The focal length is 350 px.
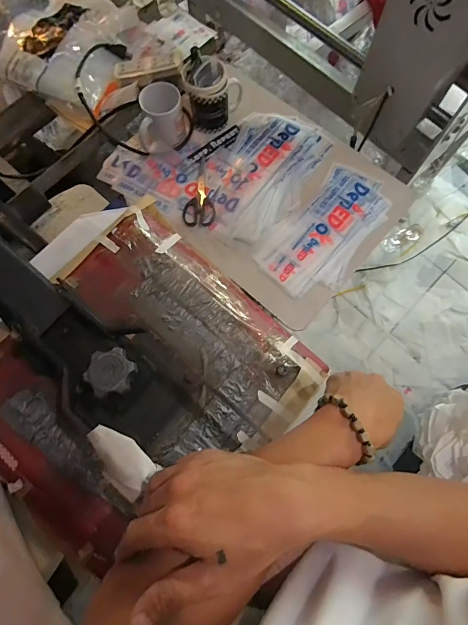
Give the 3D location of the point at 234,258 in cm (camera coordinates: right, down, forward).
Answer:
(0.1, -10.6, 68.7)

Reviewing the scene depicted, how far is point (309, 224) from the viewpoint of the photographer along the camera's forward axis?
695mm

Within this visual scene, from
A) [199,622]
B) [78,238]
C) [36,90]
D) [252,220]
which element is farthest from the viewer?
[36,90]

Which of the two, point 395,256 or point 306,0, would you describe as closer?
point 306,0

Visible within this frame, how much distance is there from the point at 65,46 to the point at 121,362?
78.0cm

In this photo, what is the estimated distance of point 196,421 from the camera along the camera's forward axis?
0.45 m

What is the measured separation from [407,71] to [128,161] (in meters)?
0.58

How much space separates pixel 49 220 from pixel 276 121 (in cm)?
51.4

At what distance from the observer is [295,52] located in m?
0.91

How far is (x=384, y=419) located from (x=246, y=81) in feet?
2.47

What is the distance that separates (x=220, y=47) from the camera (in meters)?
1.25

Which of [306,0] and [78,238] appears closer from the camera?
[78,238]

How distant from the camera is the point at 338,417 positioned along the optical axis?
31.9 centimetres

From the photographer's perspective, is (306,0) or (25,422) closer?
(25,422)

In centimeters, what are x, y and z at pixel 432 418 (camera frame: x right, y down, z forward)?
(49.4, 26.3, 87.3)

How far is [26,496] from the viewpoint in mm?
425

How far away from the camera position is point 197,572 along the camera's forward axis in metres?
0.24

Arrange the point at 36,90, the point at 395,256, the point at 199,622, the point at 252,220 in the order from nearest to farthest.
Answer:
1. the point at 199,622
2. the point at 252,220
3. the point at 36,90
4. the point at 395,256

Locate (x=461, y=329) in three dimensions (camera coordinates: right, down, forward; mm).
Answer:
(898, 68, 1385)

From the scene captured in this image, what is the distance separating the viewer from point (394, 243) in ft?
4.89

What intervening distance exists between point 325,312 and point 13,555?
118.5 centimetres

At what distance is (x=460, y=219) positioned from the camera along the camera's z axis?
1.52 meters

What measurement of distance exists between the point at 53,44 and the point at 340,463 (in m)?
0.98
